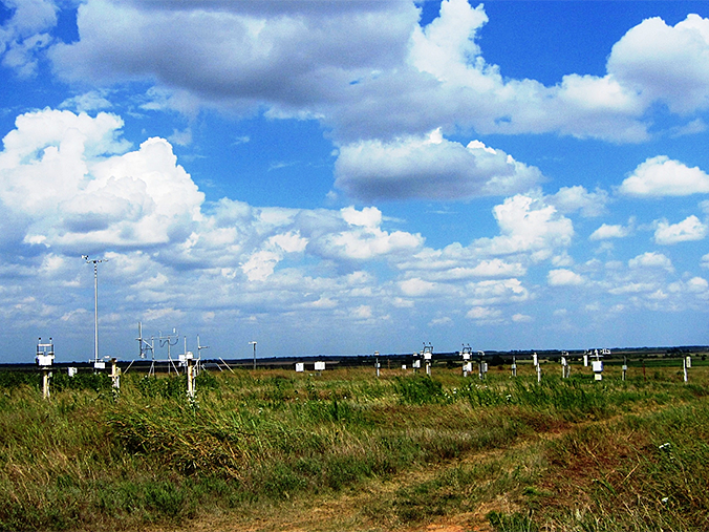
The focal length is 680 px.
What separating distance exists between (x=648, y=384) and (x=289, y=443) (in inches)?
1042

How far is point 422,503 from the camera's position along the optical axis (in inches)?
344

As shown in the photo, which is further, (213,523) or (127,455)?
(127,455)

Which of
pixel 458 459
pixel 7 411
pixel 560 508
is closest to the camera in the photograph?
pixel 560 508

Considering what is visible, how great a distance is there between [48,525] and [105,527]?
677 millimetres

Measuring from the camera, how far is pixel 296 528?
318 inches

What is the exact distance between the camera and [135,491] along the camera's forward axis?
29.9 ft

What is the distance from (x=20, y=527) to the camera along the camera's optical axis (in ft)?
26.2

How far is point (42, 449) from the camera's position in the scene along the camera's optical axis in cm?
1111

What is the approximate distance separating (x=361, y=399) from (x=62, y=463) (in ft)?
37.0

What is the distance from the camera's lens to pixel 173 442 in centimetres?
1103

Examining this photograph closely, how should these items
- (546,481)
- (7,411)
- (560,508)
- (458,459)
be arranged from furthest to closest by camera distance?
(7,411), (458,459), (546,481), (560,508)

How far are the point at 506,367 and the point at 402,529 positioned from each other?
59.8 m

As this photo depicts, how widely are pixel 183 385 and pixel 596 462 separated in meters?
14.9

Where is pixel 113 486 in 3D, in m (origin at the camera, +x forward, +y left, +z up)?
(9.38, 3.32, -3.04)

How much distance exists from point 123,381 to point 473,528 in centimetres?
1333

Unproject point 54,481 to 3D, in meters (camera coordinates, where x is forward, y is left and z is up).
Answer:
(9.63, 4.25, -3.05)

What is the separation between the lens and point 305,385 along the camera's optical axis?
3220 cm

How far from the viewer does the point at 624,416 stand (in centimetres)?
1724

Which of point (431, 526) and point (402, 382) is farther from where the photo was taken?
point (402, 382)

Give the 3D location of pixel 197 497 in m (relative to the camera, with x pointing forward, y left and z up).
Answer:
(9.13, 2.10, -3.11)

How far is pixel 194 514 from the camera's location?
8.64 meters

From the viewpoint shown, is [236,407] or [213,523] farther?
[236,407]
